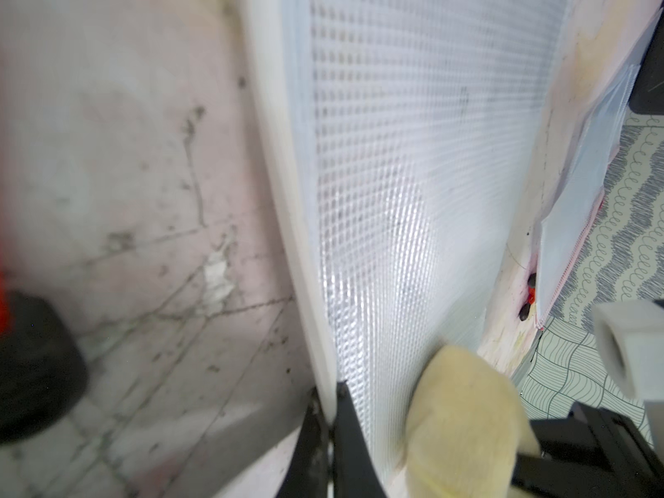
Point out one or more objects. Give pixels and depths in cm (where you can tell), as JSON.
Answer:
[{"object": "cloth", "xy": [458, 413], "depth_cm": 13.0}, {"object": "mesh", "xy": [411, 172]}]

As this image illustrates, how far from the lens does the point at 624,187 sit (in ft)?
1.566

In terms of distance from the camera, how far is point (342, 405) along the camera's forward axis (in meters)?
0.082

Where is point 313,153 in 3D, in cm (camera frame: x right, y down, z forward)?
(-0.4, -1.9, 6.0)

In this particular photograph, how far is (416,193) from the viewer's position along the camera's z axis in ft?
0.289

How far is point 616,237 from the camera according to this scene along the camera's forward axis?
0.492 metres

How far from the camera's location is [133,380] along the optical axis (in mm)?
51

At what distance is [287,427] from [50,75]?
0.298ft

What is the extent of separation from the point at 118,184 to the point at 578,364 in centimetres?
75.5

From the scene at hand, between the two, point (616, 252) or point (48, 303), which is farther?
point (616, 252)

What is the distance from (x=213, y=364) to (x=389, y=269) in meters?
0.058

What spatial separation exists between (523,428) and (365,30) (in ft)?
0.565

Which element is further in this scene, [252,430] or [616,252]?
[616,252]

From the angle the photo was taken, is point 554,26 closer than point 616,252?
Yes

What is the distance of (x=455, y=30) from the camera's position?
74 millimetres

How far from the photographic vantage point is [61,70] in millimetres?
34

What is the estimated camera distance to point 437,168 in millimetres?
91

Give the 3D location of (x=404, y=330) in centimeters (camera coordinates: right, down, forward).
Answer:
(3.1, 3.2, 11.8)
